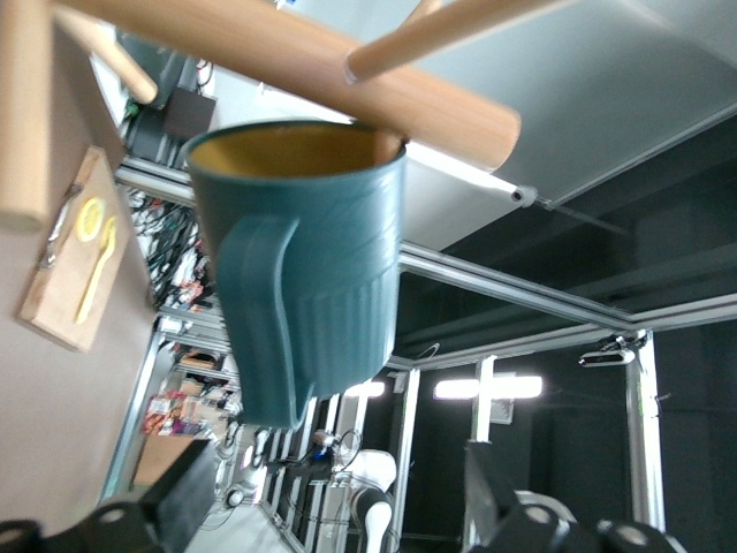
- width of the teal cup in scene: 65 mm
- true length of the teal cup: 110 mm
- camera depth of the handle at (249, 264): 131 mm
